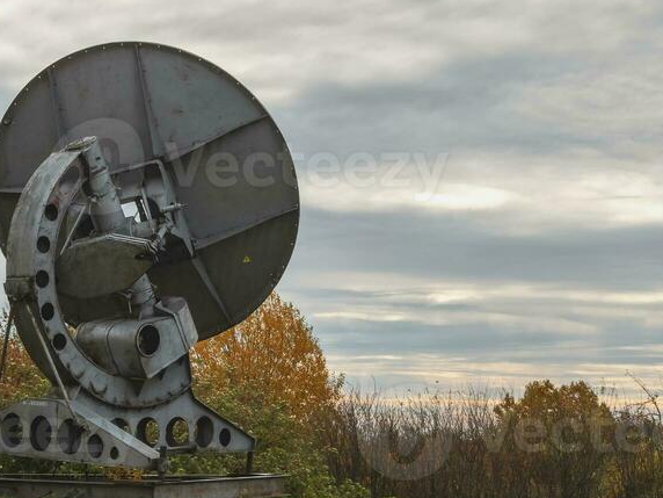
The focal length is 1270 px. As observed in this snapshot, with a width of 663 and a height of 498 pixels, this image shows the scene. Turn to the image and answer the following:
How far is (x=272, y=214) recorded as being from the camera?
1314 centimetres

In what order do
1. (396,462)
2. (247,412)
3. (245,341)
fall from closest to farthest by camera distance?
(247,412), (396,462), (245,341)

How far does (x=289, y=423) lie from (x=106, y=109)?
5915mm

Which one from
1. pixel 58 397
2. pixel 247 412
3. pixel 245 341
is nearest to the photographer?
pixel 58 397

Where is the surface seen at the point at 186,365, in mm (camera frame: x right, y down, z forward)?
(-1392, 1109, 12360)

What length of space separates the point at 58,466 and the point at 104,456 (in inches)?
168

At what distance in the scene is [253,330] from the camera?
30.4 meters

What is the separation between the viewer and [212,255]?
1307cm

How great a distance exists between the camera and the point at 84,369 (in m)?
11.6

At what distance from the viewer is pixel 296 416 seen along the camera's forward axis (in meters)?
20.5

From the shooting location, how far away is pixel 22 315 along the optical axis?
11463 millimetres

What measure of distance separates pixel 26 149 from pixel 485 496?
11.3m

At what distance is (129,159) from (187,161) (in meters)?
0.57

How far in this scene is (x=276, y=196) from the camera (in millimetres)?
13138

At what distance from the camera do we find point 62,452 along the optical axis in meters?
11.7

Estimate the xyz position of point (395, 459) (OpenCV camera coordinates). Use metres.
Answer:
(1.08, 3.50, 21.38)

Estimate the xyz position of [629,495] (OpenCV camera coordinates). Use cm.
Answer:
(543, 447, 2312)

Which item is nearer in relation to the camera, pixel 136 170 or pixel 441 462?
pixel 136 170

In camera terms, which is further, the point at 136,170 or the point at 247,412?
the point at 247,412

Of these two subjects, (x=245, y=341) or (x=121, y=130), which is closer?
(x=121, y=130)

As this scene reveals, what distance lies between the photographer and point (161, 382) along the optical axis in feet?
40.0

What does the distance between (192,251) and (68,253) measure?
5.08 ft

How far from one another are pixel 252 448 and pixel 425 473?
8681 millimetres
